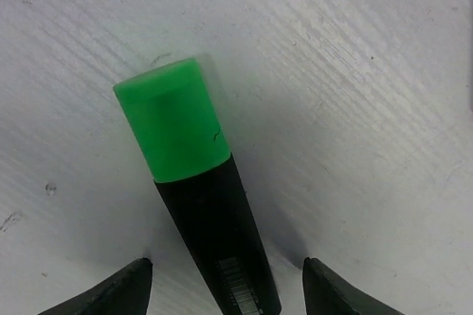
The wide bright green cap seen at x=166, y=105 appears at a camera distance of 11 cm.
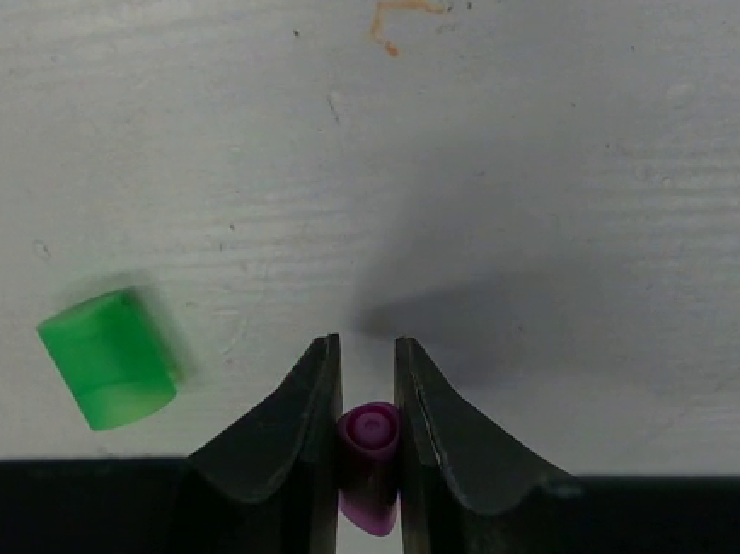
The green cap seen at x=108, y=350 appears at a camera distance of 17 cm.
